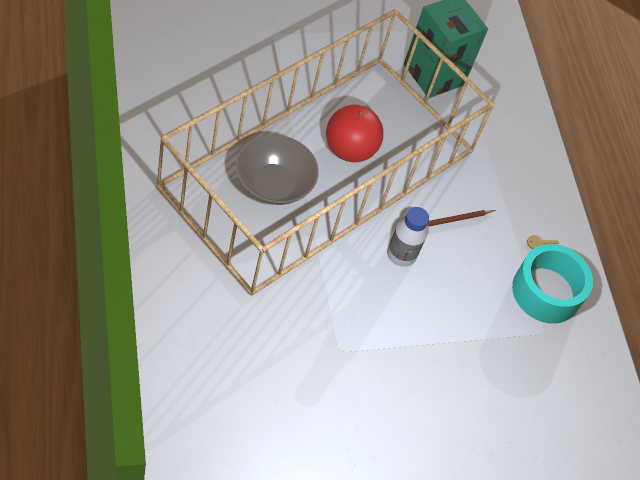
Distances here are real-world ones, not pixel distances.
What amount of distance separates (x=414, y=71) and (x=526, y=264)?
14.76 inches

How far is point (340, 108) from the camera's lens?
67.35 inches

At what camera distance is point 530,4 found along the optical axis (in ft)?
9.389

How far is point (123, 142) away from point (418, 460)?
1.959ft

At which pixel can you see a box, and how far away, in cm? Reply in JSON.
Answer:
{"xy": [451, 39], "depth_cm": 164.4}

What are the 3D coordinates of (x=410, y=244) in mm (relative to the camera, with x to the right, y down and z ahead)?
(120, 6, 1533)

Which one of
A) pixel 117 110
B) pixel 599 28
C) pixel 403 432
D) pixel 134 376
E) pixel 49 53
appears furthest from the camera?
pixel 599 28

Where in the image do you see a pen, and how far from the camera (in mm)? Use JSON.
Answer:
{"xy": [459, 217], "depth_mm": 1631}

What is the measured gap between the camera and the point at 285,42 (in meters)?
1.762

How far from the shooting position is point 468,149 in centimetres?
170.0

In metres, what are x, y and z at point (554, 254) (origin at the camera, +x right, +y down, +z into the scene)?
(0.321, 0.020, 1.586)

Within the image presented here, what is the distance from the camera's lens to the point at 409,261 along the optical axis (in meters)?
1.571

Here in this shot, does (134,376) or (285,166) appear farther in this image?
(285,166)

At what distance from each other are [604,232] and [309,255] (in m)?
1.156

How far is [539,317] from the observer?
1.564m

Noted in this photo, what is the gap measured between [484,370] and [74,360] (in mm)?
930

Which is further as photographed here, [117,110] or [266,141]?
[266,141]

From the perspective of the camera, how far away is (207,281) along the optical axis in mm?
1518

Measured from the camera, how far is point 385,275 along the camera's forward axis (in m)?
1.568
